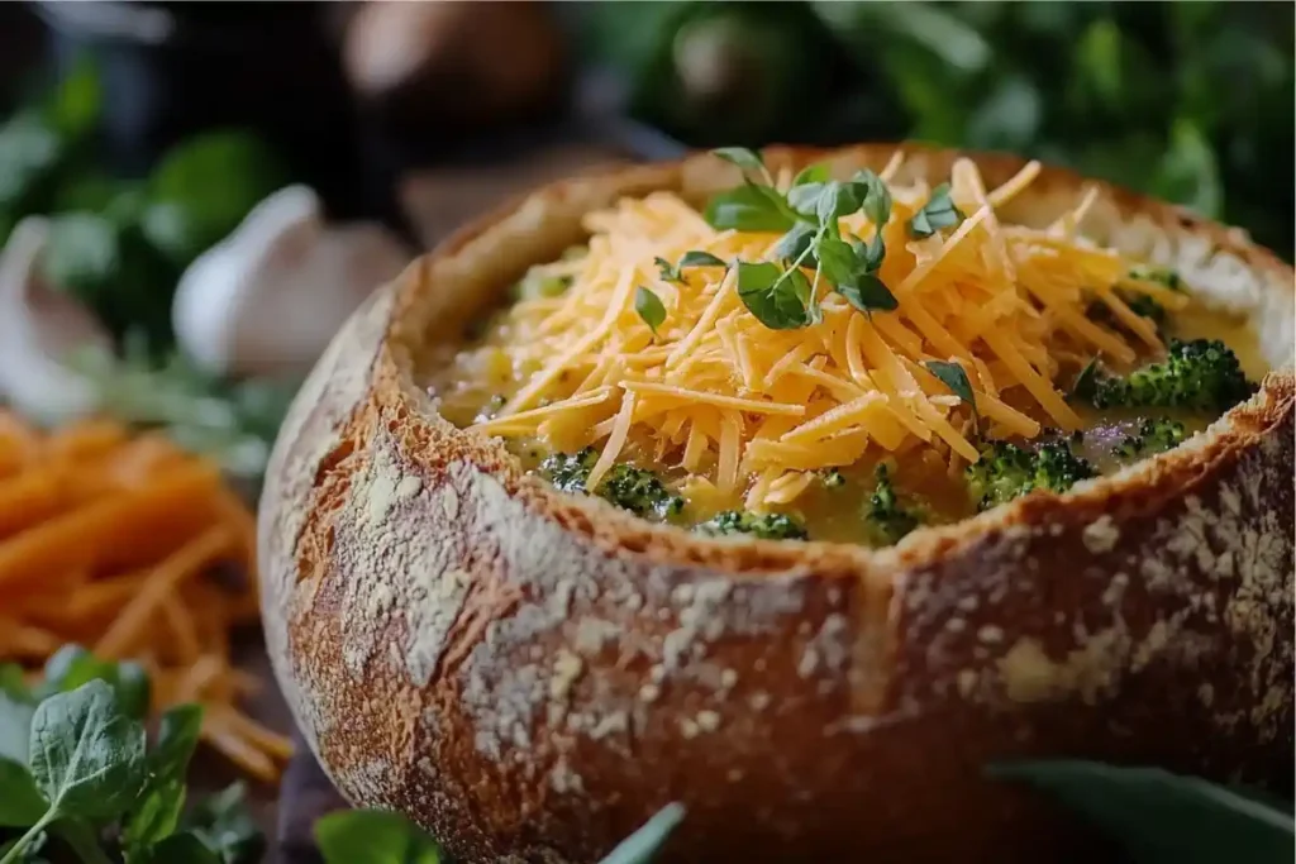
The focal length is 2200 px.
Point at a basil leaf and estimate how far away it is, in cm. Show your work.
Location: (87, 753)
Endpoints: (72, 691), (101, 817)
Apparent span = √((101 − 72)² + (817 − 691)²) = 129 px
Actual span ≈ 1.5 cm
Distance from the camera = focal length × actual span / apparent span = 2200 × 1.5 / 129 = 25.6 cm
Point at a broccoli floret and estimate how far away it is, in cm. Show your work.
Location: (1178, 381)
Endpoints: (1082, 394), (1242, 372)
Apparent span = √((1242 − 1082)² + (394 − 372)²) = 162 px
Actual span ≈ 2.0 cm
Distance from the camera = focal length × actual span / apparent span = 2200 × 2.0 / 162 = 27.2 cm
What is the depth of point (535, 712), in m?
0.244
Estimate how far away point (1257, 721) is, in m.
0.248
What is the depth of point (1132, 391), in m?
0.269
